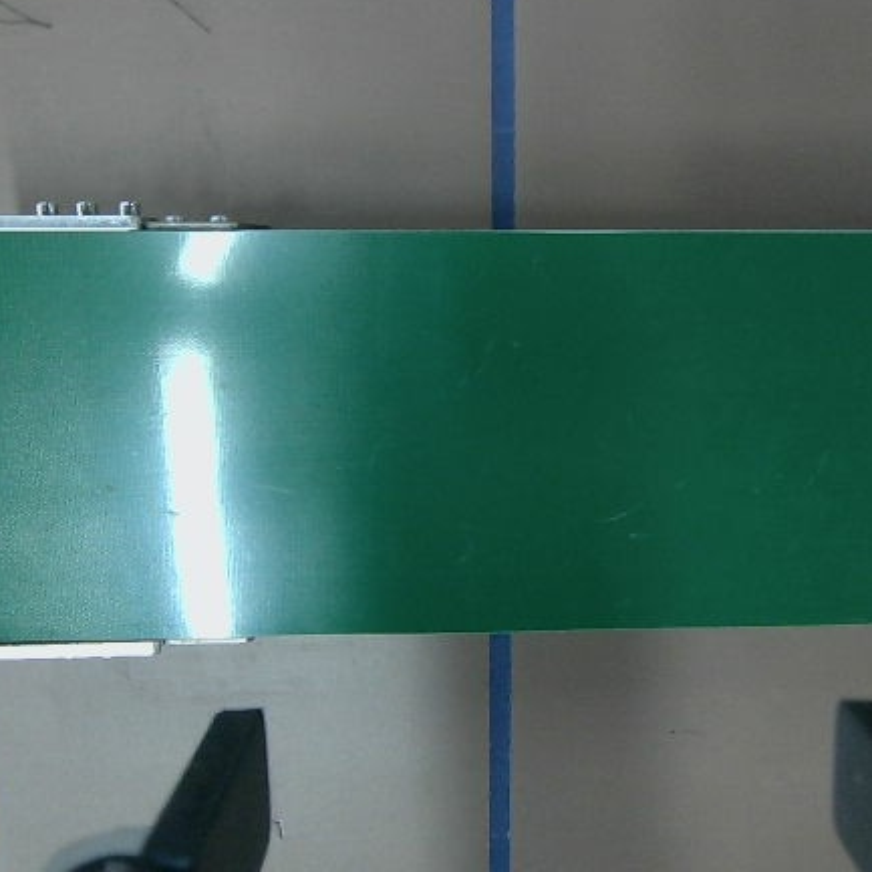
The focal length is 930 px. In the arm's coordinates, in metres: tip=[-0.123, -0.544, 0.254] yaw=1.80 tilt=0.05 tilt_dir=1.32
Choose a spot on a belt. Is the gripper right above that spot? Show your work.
Belt: at (526, 431)
Going straight down, the gripper lands at: (481, 480)
Offset right in the image ≈ 0.017 m
Offset up in the image ≈ 0.017 m
Image right, in the arm's axes = (cos(yaw), sin(yaw)) = (cos(1.80), sin(1.80)) = (-0.227, 0.974)
Image up, in the arm's axes = (-sin(yaw), cos(yaw)) = (-0.974, -0.227)
Move = offset right * image right + offset up * image up = 0.017 * (-0.227, 0.974) + 0.017 * (-0.974, -0.227) = (-0.020, 0.013) m
Target = tip + move = (-0.123, -0.544) + (-0.020, 0.013) = (-0.143, -0.531) m
Length of the move = sqrt((-0.020)^2 + 0.013^2) = 0.024 m
Lined up (within 0.02 m)? 0.024 >= 0.02, so no
